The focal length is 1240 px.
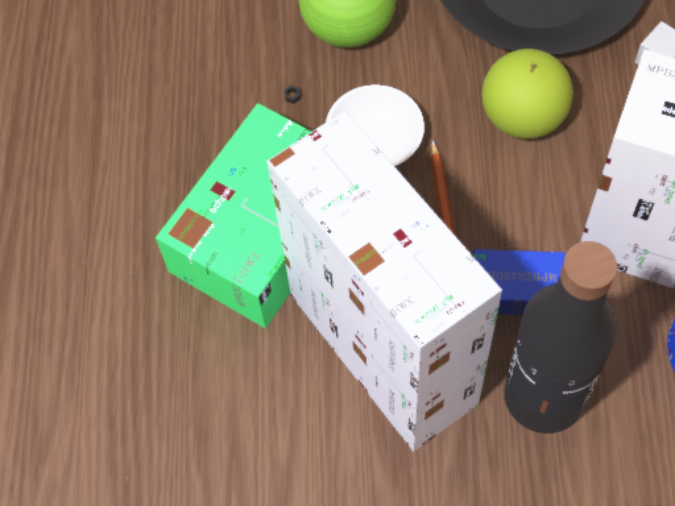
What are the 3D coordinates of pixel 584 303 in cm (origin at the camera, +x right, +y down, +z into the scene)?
(14.4, 3.0, 73.0)

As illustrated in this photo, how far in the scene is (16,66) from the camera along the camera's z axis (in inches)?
41.97

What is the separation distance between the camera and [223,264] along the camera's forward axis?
90.9cm

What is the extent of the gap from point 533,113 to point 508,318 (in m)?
0.160

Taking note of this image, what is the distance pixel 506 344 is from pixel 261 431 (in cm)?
19.5

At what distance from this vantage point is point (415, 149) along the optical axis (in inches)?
38.87

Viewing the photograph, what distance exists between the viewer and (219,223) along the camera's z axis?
92.4 cm

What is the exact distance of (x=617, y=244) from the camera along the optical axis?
0.927 m

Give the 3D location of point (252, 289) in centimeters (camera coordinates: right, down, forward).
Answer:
(-6.2, 2.6, 90.0)

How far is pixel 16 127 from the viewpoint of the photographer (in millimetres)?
1040

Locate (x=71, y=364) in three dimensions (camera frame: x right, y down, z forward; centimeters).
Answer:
(-20.3, 8.5, 94.8)

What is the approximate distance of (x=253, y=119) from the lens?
0.961 metres

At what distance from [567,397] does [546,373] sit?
0.042m

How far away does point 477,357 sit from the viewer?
0.815 metres

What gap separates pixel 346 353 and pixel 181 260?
142mm

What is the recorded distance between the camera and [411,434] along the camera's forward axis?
876mm
